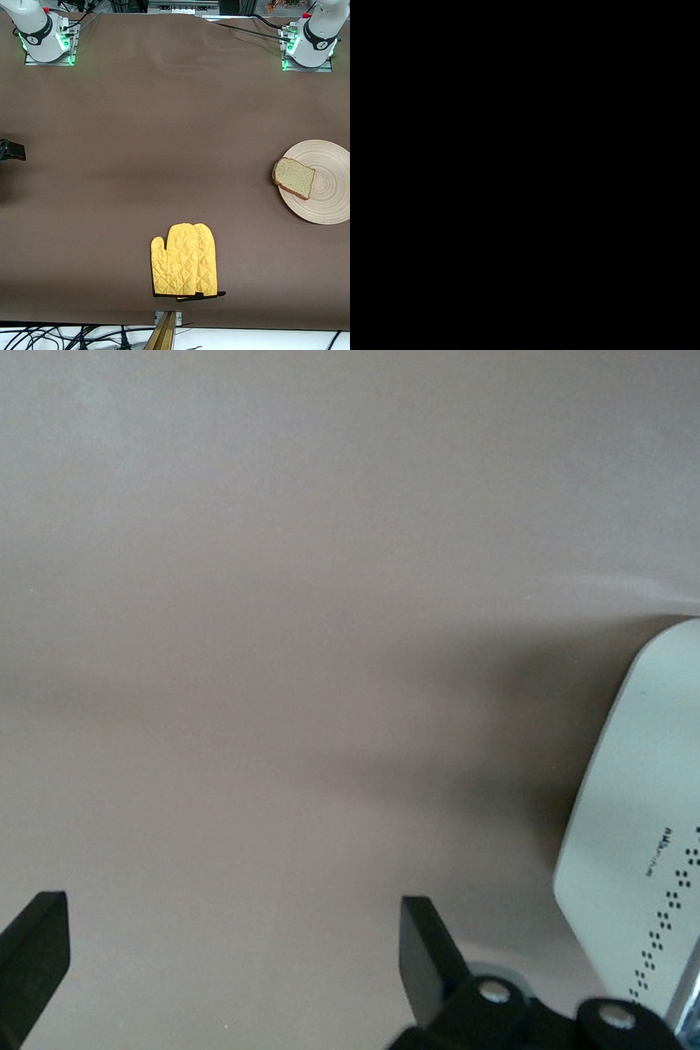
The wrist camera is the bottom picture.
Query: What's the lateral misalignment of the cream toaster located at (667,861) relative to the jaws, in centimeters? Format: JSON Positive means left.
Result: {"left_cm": -22.1}
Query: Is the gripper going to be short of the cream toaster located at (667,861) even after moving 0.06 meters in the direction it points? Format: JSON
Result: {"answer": true}
